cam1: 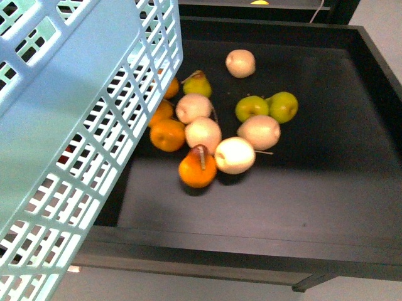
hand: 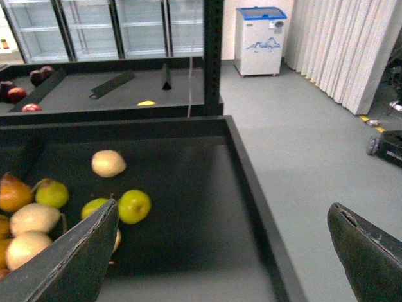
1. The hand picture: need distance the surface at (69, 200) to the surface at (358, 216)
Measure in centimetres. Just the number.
70
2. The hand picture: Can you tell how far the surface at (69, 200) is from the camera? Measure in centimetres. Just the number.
66
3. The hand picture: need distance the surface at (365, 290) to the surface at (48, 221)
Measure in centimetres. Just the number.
63
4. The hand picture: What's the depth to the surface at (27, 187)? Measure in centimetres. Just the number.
66
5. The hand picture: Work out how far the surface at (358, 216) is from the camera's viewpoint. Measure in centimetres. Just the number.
9
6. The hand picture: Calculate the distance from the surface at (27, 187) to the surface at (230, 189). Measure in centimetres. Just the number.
54
